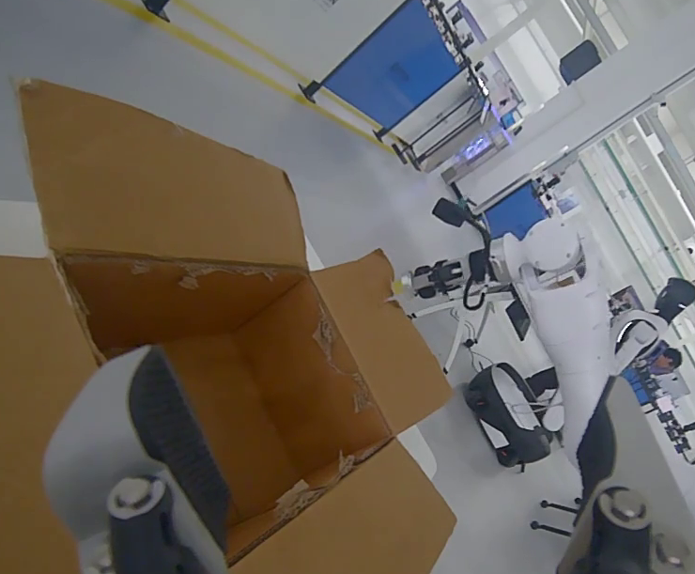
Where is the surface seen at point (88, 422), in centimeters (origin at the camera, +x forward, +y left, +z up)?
(9.1, 5.4, -2.8)

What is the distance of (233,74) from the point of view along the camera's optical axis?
2840mm

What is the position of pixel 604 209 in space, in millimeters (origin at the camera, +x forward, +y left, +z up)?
(6449, -3654, 1107)

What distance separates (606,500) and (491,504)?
2827mm

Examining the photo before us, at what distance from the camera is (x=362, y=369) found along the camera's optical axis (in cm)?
50.3

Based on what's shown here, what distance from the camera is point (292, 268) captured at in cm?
53.0

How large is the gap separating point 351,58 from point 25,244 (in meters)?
3.63

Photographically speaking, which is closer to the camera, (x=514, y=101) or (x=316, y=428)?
(x=316, y=428)

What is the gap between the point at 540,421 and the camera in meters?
3.03

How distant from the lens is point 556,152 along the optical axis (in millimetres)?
6410

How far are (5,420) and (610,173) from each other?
24.449ft

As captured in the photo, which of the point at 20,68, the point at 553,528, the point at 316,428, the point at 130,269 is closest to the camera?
the point at 130,269

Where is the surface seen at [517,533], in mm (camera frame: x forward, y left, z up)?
(2511, -1053, -1501)

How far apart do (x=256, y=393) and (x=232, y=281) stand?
6.83 inches

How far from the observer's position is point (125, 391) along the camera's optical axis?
0.316 feet

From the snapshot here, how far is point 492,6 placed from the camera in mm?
6489

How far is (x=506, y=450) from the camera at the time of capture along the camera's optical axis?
9.391 ft

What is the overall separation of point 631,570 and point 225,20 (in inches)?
128.52

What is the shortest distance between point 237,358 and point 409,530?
309 millimetres

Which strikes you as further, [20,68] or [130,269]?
[20,68]

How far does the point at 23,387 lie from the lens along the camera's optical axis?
0.26m

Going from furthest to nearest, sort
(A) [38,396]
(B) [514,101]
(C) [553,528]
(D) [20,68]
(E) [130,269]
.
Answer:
1. (B) [514,101]
2. (C) [553,528]
3. (D) [20,68]
4. (E) [130,269]
5. (A) [38,396]

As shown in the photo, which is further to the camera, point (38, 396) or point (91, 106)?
point (91, 106)
